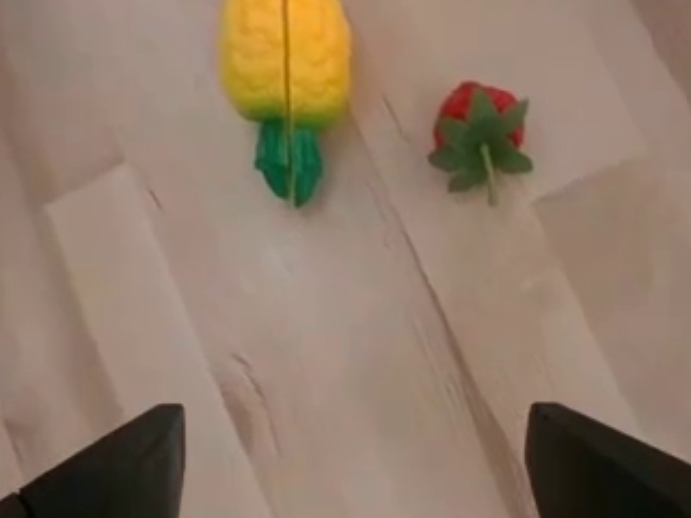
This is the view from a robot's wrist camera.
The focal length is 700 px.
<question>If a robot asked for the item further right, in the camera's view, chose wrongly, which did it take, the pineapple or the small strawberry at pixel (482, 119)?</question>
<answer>the pineapple</answer>
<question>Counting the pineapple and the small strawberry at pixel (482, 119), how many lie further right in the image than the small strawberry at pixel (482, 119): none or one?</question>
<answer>none</answer>
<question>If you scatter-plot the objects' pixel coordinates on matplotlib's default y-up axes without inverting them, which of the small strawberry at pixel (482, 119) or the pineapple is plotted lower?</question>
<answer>the pineapple</answer>
